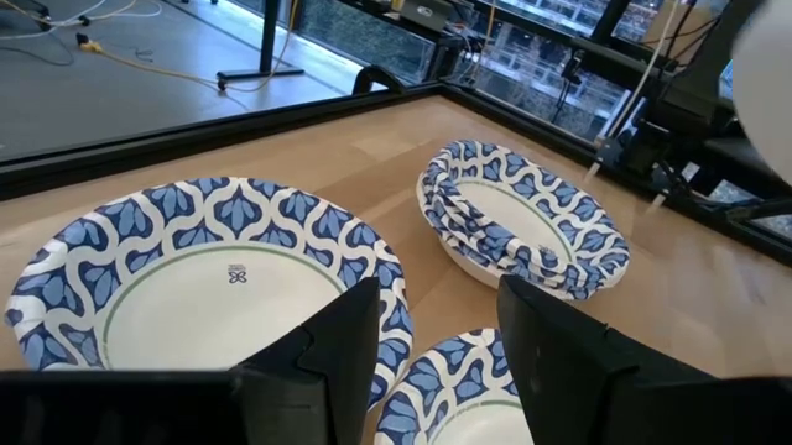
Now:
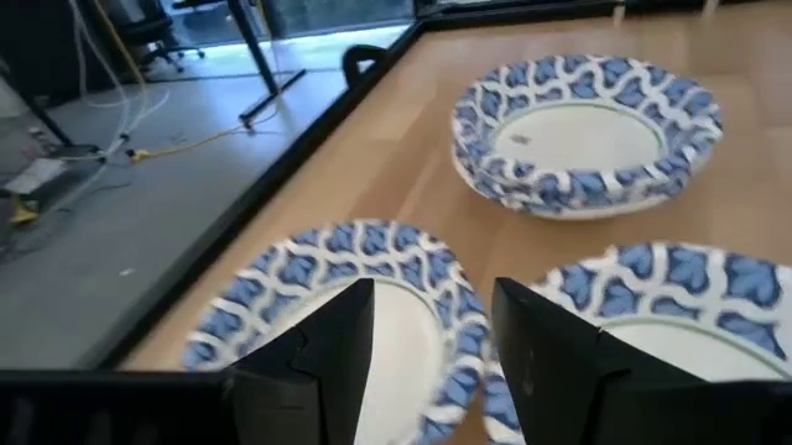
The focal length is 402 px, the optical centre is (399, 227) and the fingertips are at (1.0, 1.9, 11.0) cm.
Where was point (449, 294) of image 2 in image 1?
[384, 305]
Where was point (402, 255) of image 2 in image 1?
[351, 251]
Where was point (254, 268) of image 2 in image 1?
[195, 187]
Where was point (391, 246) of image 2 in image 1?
[344, 238]
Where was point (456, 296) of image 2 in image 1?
[390, 309]
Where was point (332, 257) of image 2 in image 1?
[278, 219]
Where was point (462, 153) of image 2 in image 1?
[428, 182]
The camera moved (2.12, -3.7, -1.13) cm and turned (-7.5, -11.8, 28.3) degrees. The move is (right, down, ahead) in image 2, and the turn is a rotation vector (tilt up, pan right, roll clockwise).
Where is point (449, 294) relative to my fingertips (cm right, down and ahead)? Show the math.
Same point in image 1: (384, 305)
Lens distortion: small
With the camera's turn undone = (384, 305) rotated by (7.5, 11.8, -28.3) degrees = (490, 232)
Disparity in y = 232 - 294 = -62 px
Pixels from centre = 232 - 227 = 5 px
Depth = (focal length * move down - pixels from centre * move ahead) / disparity = (402 * (-3.7) - 5 * (-1.13)) / (-62) = (-1487.4 - (-5.65)) / (-62) = -1481.75 / (-62) = 23.9 cm
Right of the camera = (x - centre x) * depth / focal length = (449 - 399) * 23.9 / 402 = 3.0 cm
Down from the camera = (y - centre y) * depth / focal length = (294 - 227) * 23.9 / 402 = 4.0 cm
Offset = (right, down, depth) - fingertips = (3.0, 4.0, 23.9) - (1.0, 1.9, 11.0) = (2.0, 2.1, 12.9) cm
Between the fingers? no
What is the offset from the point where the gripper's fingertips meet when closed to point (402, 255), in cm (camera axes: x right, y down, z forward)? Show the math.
Same point in image 1: (351, 251)
Lens distortion: small
With the camera's turn undone = (351, 251) rotated by (7.5, 11.8, -28.3) degrees = (435, 200)
Disparity in y = 200 - 255 = -55 px
Pixels from centre = 200 - 227 = -27 px
Depth = (focal length * move down - pixels from centre * move ahead) / disparity = (402 * (-3.7) - (-27) * (-1.13)) / (-55) = (-1487.4 - 30.51) / (-55) = -1517.91 / (-55) = 27.6 cm
Right of the camera = (x - centre x) * depth / focal length = (402 - 399) * 27.6 / 402 = 0.2 cm
Down from the camera = (y - centre y) * depth / focal length = (255 - 227) * 27.6 / 402 = 1.9 cm
Offset = (right, down, depth) - fingertips = (0.2, 1.9, 27.6) - (1.0, 1.9, 11.0) = (-0.8, 0.0, 16.6) cm
Between the fingers? no
